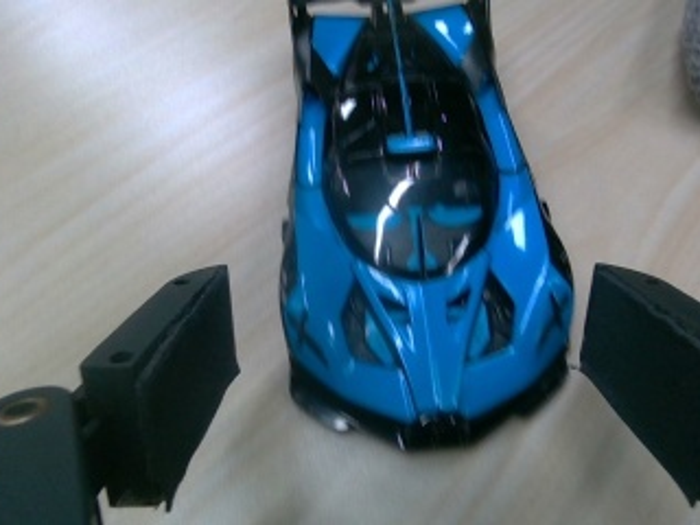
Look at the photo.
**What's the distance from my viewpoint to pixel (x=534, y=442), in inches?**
About 4.3 inches.

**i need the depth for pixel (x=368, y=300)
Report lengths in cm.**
Depth: 10.7 centimetres.

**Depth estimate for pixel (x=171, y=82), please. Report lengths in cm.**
That's 19.5 centimetres.

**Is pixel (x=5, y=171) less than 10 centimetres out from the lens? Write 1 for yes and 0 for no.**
0

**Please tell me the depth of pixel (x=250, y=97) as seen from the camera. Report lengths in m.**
I'd say 0.186 metres.

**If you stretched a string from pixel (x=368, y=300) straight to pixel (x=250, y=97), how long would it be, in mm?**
About 116 millimetres.

